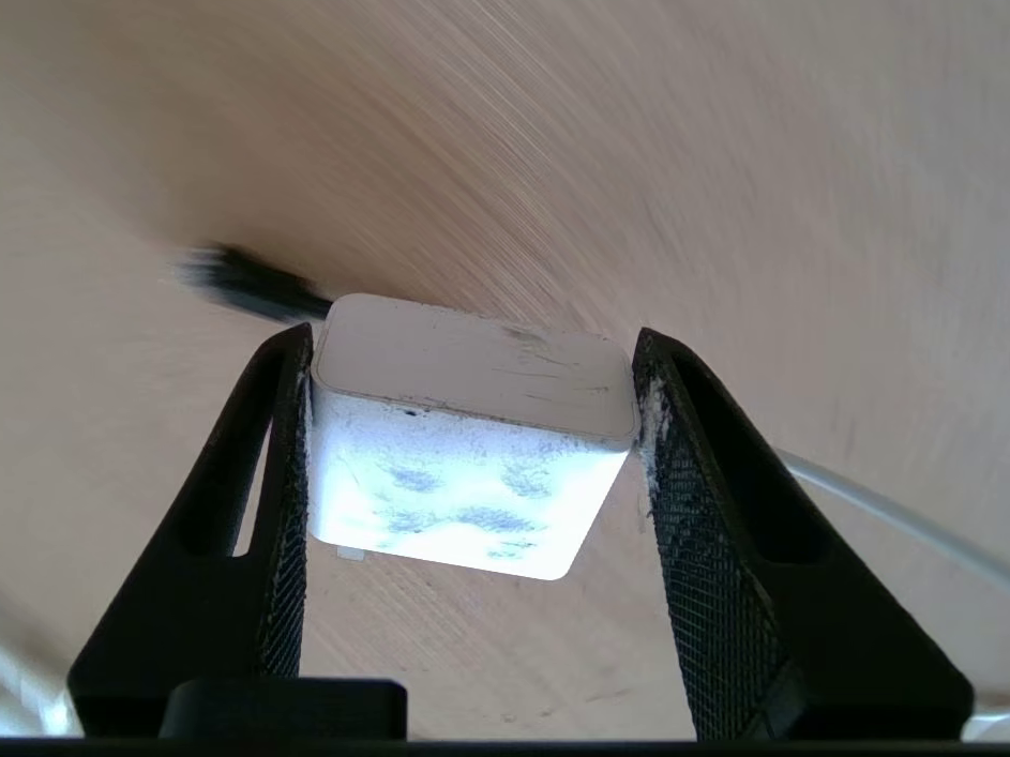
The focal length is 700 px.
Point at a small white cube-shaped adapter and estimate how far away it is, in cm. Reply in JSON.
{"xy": [468, 445], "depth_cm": 11.6}
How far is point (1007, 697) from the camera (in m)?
0.145
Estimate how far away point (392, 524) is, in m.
0.131
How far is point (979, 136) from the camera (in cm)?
14.3
